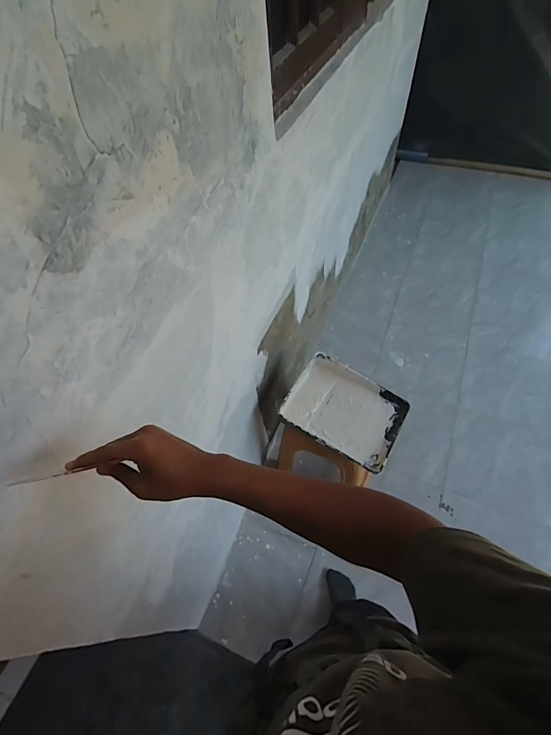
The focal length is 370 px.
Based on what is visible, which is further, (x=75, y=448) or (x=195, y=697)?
(x=195, y=697)

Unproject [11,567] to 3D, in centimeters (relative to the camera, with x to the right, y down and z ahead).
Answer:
(-31.0, 23.4, 43.1)

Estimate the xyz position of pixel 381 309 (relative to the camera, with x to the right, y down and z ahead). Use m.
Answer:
(0.557, -0.303, 1.930)

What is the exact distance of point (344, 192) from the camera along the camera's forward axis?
1408 millimetres

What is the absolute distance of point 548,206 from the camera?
2.244 m

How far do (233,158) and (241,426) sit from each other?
72.2 cm

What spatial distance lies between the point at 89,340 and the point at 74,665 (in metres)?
1.373

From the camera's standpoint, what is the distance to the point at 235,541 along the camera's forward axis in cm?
138.7

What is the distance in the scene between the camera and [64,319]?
397mm

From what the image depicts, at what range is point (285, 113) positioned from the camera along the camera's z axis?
0.787 metres

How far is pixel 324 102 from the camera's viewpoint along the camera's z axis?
89.6 cm

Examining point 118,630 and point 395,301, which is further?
point 395,301

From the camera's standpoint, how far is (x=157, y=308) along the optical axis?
54.7 centimetres

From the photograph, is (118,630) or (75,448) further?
(118,630)

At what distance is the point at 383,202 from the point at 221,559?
7.195 feet

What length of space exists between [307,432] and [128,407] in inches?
25.11

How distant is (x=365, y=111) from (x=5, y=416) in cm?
150.2

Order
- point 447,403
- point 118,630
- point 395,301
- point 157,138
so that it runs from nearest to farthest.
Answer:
1. point 157,138
2. point 118,630
3. point 447,403
4. point 395,301

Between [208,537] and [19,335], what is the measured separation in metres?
0.932

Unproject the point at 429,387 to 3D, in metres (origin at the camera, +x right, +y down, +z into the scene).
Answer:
(0.709, 0.094, 1.700)

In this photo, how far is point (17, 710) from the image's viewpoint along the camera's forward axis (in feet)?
3.862

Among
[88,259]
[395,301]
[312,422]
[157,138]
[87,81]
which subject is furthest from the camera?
[395,301]

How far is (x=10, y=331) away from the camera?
0.346m
